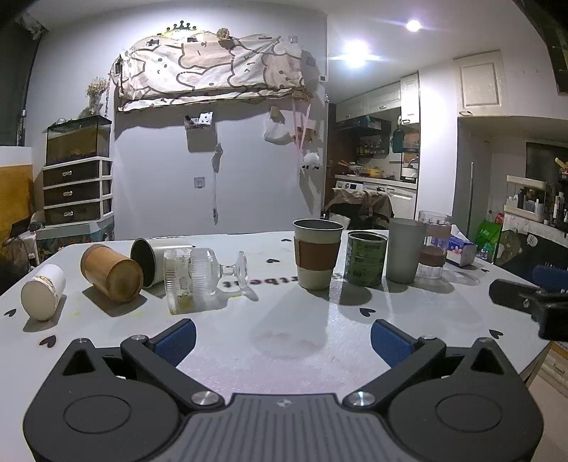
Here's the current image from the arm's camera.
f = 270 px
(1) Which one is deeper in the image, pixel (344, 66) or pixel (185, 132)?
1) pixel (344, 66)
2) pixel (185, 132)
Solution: 1)
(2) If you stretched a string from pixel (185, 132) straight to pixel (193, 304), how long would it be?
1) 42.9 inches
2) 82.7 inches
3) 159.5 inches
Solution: 1)
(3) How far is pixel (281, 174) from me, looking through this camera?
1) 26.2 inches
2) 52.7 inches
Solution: 2)
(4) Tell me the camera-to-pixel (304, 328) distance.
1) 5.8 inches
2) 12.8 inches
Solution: 2)
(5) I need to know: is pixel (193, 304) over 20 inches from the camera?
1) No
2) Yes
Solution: 1)
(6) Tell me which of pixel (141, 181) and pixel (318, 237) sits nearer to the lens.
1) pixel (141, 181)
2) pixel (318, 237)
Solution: 2)
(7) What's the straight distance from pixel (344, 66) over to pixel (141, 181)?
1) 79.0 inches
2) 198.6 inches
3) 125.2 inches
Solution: 1)
